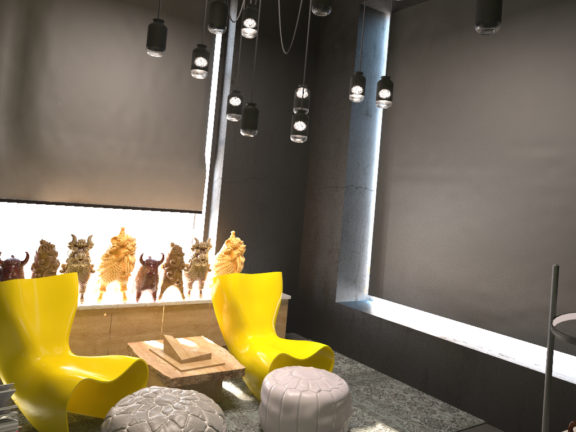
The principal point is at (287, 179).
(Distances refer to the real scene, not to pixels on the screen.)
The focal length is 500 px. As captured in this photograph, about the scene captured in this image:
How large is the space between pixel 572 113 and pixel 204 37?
356 centimetres

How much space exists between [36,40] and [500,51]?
409 centimetres

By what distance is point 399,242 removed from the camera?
514cm

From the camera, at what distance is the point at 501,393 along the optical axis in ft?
11.9

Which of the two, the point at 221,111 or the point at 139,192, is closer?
the point at 139,192

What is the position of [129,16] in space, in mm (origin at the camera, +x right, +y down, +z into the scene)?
(-1551, -1600, 4857)

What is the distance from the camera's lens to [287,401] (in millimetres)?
3039

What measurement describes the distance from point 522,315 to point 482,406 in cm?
79

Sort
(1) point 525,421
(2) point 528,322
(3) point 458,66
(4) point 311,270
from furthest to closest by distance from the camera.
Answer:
(4) point 311,270, (3) point 458,66, (2) point 528,322, (1) point 525,421

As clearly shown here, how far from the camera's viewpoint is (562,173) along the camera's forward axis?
3.85 m

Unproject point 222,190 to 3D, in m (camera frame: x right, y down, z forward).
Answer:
(-0.69, 0.11, 5.22)

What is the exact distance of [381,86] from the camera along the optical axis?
3673mm

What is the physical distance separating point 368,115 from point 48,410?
4.00 m

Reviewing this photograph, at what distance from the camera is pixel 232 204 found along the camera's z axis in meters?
5.28

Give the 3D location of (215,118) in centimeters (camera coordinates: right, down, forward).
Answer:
(-79, -66, 539)

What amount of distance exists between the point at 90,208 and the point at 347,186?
8.63ft

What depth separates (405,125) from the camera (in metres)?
5.22

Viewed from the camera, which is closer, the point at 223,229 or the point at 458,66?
the point at 458,66

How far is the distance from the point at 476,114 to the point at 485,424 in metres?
2.56

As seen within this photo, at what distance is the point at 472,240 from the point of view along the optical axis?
14.6 feet

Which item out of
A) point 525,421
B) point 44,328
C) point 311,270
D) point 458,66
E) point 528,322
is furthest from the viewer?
point 311,270

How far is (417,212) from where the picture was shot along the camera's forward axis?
4.99m

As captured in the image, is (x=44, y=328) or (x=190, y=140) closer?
(x=44, y=328)
